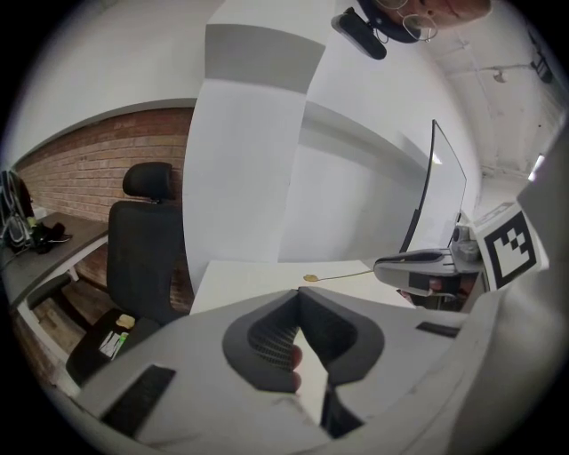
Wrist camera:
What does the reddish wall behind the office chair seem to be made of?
It seems to be made of brick.
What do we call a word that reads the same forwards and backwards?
It is called a palindrome.
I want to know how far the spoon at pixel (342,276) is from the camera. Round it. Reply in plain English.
Roughly 55 centimeters from the viewpoint.
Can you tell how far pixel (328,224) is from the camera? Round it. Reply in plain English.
79 centimeters.
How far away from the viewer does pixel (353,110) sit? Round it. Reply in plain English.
About 46 centimeters from the camera.
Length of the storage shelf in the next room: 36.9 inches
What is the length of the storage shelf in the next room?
The storage shelf in the next room is 36.9 inches long.
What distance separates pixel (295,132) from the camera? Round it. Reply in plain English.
43 centimeters from the camera.
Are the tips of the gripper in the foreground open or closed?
The gripper looks closed, with its tips together.
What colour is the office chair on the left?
The office chair is black.
